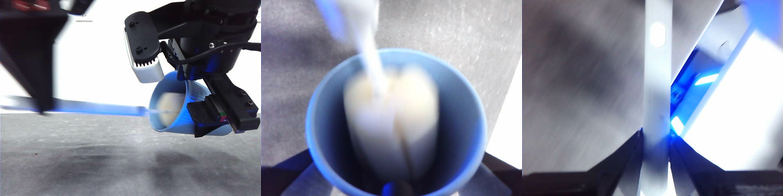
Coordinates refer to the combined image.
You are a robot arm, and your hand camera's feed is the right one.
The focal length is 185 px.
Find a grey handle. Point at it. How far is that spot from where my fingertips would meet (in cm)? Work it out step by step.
Where the fingertips would meet: at (657, 142), depth: about 12.3 cm
Grey handle: at (658, 82), depth: about 11.3 cm
Forward = object depth - fingertip depth = 11.3 - 12.3 = -1.0 cm
Right of the fingertips: about 0.1 cm
Down from the fingertips: about -3.9 cm
Total distance = sqrt(forward^2 + right^2 + down^2) = sqrt((-1.0)^2 + 0.1^2 + (-3.9)^2) = 4.0 cm
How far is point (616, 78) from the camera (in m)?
0.211
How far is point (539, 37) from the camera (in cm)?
19.7
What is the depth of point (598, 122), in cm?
21.4
